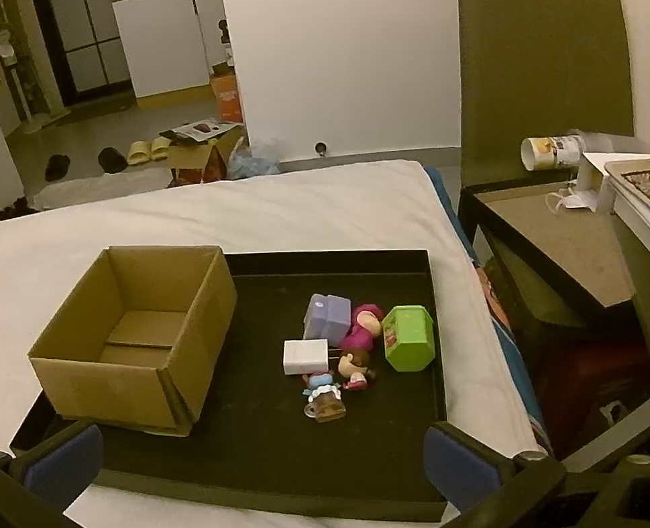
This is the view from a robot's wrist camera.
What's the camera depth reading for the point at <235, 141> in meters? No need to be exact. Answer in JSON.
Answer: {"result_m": 1.84}
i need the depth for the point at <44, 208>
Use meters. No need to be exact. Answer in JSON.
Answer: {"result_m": 1.86}
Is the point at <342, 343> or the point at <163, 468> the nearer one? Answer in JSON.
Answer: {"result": "point at <163, 468>"}
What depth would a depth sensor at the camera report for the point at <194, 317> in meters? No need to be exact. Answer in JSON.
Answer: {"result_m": 0.45}
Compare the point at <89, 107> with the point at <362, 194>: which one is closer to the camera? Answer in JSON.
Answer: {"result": "point at <362, 194>"}
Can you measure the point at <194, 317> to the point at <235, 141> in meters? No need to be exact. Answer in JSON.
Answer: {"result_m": 1.50}
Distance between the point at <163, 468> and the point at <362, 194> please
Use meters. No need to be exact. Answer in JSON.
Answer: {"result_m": 0.54}
